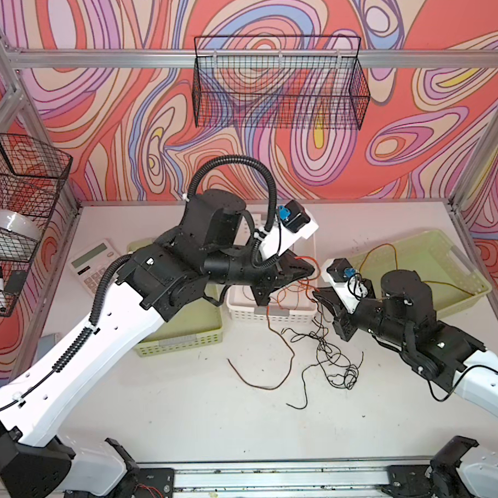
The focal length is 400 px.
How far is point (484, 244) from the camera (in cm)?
116.9
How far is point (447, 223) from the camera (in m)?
1.210
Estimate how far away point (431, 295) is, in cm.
57.7
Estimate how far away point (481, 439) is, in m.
0.668
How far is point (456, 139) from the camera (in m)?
1.136
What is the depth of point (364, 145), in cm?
115.0
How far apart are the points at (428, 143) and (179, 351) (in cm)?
88.3
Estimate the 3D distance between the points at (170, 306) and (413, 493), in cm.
61.3
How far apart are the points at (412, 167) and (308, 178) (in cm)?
31.4
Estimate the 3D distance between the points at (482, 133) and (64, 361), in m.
1.168
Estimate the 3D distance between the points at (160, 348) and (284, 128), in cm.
66.1
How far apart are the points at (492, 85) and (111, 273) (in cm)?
103.2
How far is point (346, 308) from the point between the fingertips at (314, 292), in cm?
10.6
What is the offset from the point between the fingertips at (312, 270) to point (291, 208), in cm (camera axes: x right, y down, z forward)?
-4.2, -8.9, -9.8
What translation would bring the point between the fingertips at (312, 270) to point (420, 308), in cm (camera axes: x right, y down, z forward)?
14.7, 5.0, -5.2
